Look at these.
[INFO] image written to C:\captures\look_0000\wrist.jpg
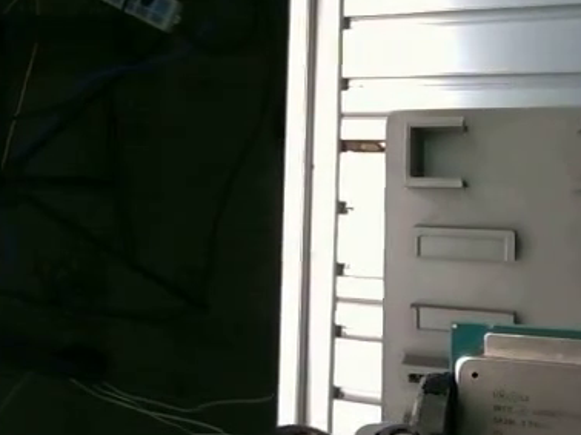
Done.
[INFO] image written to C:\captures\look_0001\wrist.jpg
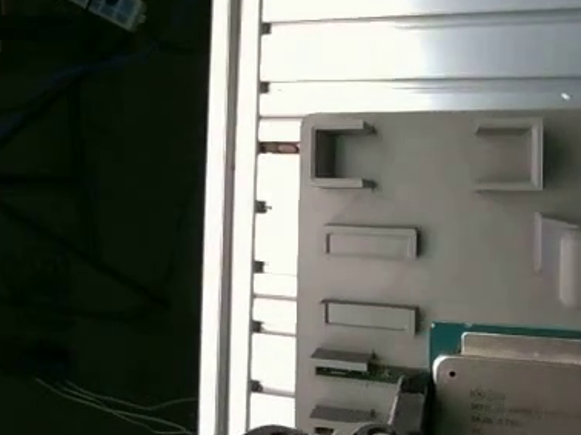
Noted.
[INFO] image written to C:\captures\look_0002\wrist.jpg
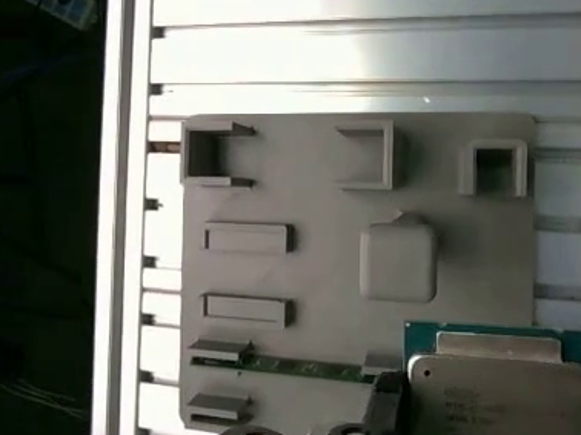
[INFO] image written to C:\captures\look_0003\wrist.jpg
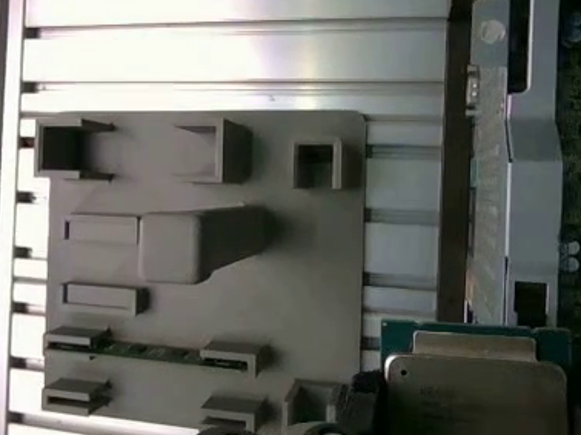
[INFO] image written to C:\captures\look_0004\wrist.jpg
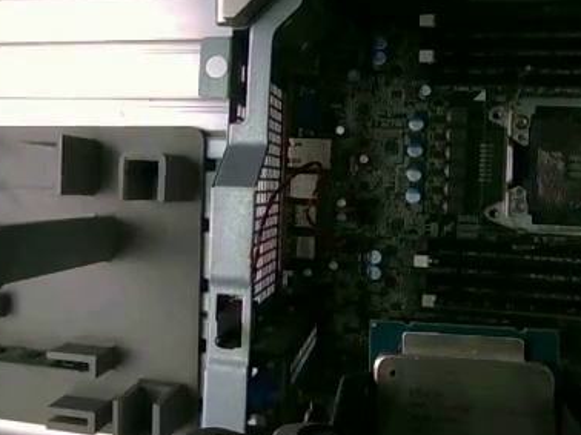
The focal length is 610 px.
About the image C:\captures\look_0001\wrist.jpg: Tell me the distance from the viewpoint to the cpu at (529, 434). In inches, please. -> roughly 5.9 inches
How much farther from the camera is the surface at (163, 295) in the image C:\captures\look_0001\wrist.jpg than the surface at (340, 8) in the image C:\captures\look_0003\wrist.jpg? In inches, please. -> 34.5 inches
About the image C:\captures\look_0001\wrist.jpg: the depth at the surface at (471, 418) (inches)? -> roughly 6.1 inches
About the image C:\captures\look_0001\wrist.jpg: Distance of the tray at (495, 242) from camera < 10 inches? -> no
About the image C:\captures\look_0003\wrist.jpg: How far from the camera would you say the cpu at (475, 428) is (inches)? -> roughly 5.7 inches
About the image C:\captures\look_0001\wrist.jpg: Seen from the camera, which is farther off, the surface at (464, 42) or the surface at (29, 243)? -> the surface at (29, 243)
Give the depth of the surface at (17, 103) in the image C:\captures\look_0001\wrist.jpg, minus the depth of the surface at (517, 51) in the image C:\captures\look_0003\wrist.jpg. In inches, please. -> 43.5 inches
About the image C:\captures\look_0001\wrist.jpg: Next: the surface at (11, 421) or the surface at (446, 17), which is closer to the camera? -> the surface at (446, 17)
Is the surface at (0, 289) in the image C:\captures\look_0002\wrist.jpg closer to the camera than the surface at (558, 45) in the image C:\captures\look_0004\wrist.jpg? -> no
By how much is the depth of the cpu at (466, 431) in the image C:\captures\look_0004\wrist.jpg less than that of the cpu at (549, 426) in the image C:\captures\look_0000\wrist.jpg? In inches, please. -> 0.9 inches
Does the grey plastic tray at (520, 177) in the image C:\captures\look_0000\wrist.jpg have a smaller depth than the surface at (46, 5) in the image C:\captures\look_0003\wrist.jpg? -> yes
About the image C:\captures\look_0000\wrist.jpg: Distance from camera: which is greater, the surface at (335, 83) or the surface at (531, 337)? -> the surface at (335, 83)
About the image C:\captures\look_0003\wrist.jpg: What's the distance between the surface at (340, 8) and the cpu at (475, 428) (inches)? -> roughly 11.1 inches
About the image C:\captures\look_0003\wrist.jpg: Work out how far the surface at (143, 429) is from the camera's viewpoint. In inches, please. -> roughly 15.9 inches
